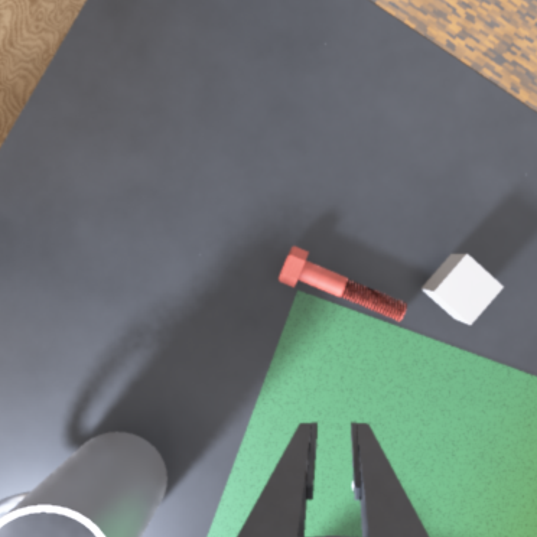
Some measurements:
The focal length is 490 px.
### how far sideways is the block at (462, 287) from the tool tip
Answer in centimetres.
For the block at (462, 287): 9.3 cm to the right.

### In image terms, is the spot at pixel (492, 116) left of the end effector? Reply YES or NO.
NO

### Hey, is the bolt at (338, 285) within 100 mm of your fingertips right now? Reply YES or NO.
NO

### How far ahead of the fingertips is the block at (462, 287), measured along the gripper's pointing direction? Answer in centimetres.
20.3 cm from the fingertips.

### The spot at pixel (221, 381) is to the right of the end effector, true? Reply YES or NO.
NO

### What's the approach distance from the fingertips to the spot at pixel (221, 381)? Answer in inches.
8.4 in more.

